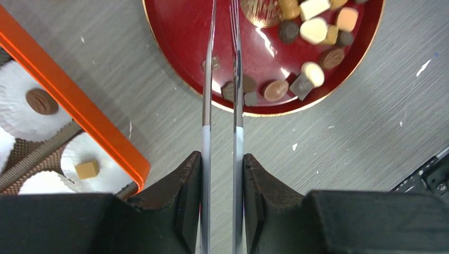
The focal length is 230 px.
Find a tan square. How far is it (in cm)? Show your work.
Position in the image: (88, 169)
Edges: (77, 173), (98, 167)
Apparent size = √((98 - 77)² + (173 - 167)²) = 22 px
Actual size ≈ 2.7 cm
Depth = focal length × actual size / apparent size = 230 × 2.7 / 22 = 28.2 cm
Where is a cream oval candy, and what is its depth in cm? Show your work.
Position in the image: (314, 27)
Edges: (299, 30), (327, 30)
Apparent size = 327 - 299 = 28 px
Actual size ≈ 3.6 cm
Depth = focal length × actual size / apparent size = 230 × 3.6 / 28 = 29.6 cm
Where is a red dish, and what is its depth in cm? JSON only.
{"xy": [275, 59], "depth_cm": 31.2}
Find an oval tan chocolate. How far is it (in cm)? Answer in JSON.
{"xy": [42, 103], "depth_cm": 27.3}
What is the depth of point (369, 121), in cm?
36.2
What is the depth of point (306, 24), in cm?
29.2
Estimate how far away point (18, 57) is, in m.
0.22
